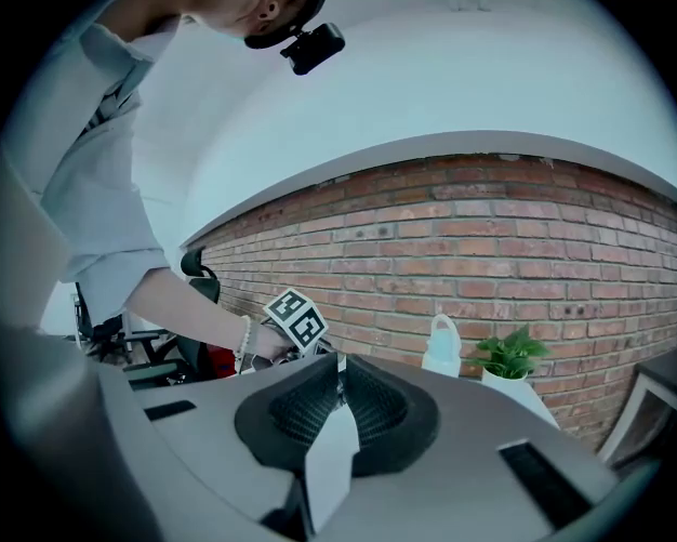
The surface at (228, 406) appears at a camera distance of 43 mm.
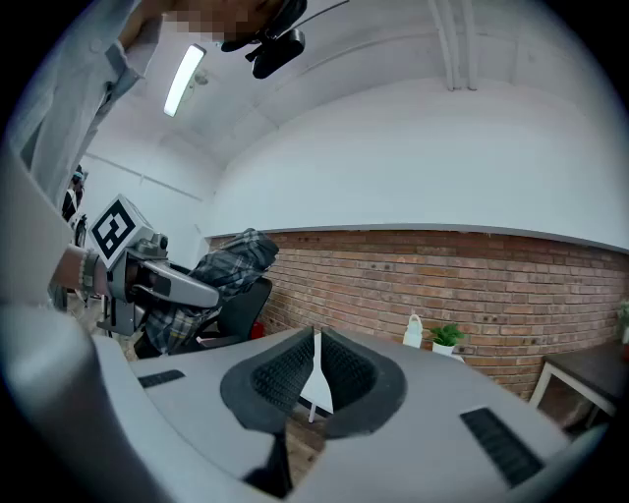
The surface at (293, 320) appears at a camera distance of 1267 mm.
